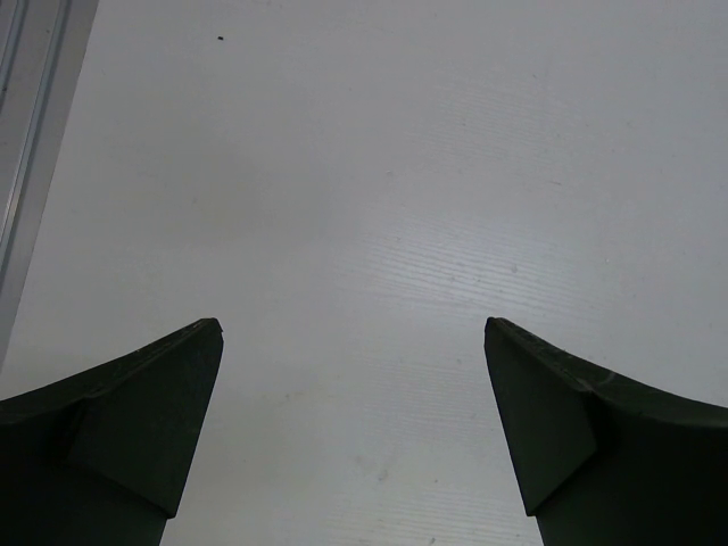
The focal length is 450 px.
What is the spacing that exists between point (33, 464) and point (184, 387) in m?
0.054

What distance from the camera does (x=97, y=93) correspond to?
1.098 feet

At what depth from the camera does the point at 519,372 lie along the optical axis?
0.385ft

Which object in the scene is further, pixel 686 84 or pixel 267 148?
pixel 686 84

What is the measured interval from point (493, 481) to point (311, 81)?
357 millimetres

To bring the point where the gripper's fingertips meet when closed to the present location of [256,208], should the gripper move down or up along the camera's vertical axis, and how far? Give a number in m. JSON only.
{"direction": "up", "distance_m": 0.071}

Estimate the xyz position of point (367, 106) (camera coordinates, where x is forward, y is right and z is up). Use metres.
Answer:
(0.369, 0.001, 0.144)

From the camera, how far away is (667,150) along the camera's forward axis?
413mm

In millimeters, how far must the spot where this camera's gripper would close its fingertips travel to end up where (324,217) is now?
216

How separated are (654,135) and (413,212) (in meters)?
0.249

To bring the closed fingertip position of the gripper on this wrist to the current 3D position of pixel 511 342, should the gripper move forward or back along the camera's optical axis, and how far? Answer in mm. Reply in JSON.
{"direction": "back", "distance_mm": 25}

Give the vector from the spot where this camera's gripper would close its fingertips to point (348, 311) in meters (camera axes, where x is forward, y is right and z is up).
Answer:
(0.201, -0.009, -0.009)

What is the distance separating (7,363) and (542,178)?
43.9 centimetres

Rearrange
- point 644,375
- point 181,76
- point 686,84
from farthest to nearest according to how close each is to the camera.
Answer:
point 686,84 > point 644,375 > point 181,76

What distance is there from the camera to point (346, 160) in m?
0.361

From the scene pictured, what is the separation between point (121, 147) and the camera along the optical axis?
1.096 feet

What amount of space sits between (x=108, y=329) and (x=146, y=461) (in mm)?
259

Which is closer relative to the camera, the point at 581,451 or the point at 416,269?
the point at 581,451

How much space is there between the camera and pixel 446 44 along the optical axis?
386 millimetres

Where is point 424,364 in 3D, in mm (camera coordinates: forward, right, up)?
(356, 46, -68)

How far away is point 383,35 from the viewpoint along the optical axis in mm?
377

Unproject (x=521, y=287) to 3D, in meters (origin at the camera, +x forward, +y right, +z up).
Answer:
(0.376, 0.130, -0.007)

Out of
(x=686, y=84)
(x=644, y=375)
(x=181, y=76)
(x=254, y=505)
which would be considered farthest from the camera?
(x=686, y=84)

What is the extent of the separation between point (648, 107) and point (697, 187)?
88 mm

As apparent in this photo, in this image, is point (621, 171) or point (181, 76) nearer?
point (181, 76)

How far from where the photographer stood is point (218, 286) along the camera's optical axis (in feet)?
1.103

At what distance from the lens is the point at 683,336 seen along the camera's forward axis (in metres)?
0.397
